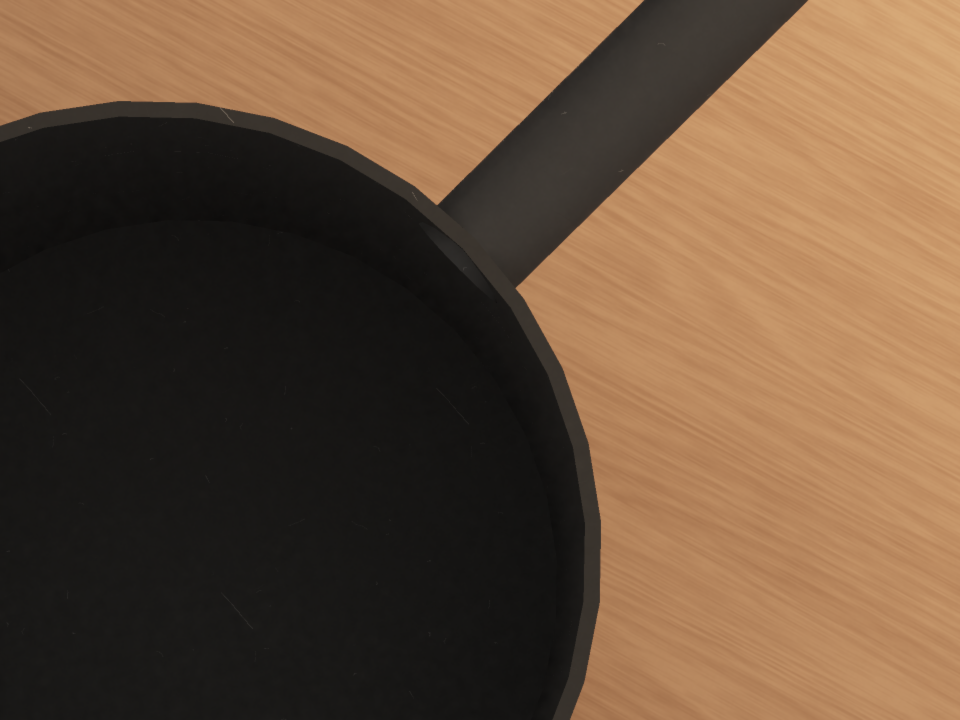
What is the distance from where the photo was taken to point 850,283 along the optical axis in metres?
0.65

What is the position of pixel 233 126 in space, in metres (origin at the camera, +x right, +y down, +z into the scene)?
(-0.046, -0.044, 0.557)

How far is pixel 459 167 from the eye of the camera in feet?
2.14

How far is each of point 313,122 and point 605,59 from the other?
0.384 feet

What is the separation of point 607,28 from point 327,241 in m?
0.08

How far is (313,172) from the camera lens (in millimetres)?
576

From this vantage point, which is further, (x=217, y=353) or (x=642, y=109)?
(x=217, y=353)

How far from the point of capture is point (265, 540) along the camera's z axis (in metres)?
0.64

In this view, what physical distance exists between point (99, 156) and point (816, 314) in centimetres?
16.5

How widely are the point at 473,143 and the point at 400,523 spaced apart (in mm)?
86

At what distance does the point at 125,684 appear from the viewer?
0.63 meters

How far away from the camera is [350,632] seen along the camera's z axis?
634mm

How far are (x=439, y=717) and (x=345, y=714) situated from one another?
0.02 meters

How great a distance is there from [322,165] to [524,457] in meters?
0.10

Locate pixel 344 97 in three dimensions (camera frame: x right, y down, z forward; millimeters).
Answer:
(-30, -58, 654)

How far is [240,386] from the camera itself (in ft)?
2.10

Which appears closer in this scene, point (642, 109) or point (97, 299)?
point (642, 109)

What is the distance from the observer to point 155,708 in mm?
632

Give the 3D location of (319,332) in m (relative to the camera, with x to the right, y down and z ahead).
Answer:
(-0.035, -0.006, 0.643)

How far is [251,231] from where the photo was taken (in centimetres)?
64.6
